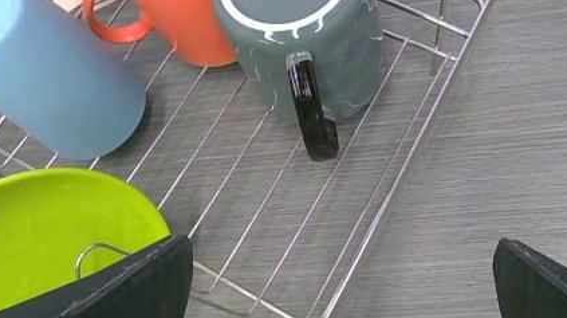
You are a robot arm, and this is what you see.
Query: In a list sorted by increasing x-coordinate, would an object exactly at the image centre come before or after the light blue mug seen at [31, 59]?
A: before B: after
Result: B
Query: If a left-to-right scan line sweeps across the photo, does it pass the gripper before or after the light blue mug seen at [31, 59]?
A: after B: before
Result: A
